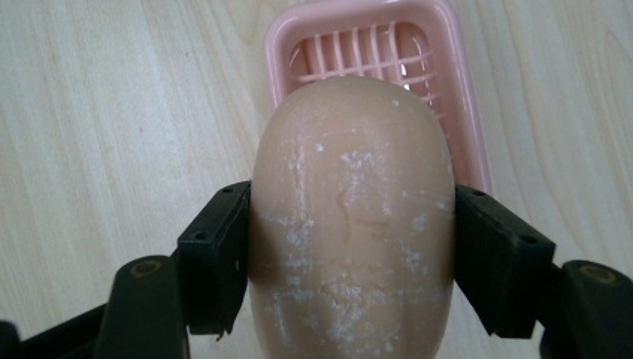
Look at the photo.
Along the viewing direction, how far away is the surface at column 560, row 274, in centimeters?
6.4 cm
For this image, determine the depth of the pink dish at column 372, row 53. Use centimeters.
14.8 cm
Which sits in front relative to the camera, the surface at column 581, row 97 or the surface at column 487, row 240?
The surface at column 487, row 240
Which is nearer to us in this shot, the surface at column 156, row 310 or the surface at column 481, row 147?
The surface at column 156, row 310
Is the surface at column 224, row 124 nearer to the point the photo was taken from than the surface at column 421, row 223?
No
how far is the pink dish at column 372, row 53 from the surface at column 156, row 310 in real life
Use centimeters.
13.4 cm
